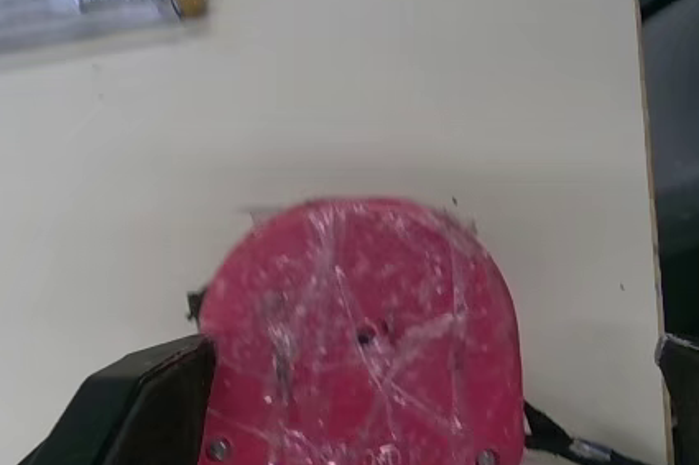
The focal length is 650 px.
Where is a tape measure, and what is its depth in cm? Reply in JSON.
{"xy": [357, 357], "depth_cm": 10.1}
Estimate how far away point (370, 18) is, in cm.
14.5
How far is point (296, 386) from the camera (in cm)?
10.0
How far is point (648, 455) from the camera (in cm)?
12.4
